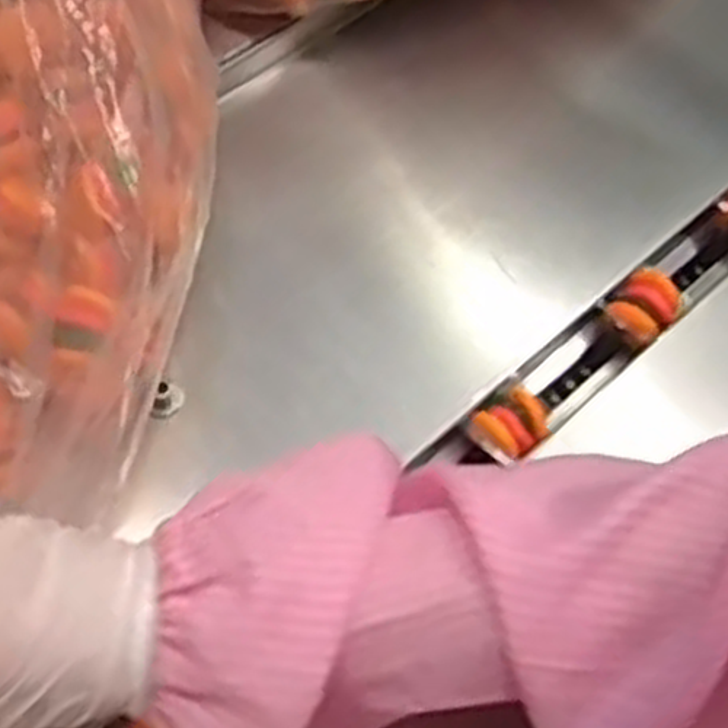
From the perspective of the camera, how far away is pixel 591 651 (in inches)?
15.28

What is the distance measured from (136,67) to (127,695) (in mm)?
251

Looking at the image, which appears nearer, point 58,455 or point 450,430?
point 58,455

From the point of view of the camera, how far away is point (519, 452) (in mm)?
545

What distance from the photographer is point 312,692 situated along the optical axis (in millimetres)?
366

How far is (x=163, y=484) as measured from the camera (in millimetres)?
1557

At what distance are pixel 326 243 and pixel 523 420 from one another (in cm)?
102.1

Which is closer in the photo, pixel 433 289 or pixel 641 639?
pixel 641 639

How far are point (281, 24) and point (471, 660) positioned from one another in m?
0.392

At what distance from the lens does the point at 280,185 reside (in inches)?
58.63

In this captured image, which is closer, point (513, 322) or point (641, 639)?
point (641, 639)

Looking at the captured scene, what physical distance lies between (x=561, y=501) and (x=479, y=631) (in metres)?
0.055

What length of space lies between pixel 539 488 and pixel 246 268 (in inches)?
45.24

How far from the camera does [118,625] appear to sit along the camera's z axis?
1.237ft

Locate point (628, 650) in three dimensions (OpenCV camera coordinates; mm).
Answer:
(87, 94, 389)

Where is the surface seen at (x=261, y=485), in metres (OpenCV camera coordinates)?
(-0.036, 0.042, 0.398)

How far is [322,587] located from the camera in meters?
0.379

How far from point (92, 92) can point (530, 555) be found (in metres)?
0.248

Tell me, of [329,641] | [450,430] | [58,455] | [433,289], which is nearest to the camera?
[329,641]

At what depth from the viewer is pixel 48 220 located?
47.3 cm

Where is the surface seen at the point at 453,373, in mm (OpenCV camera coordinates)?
(127, 13, 1651)

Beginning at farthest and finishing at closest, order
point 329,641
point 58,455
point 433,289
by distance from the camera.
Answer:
point 433,289, point 58,455, point 329,641

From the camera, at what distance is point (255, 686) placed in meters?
0.360
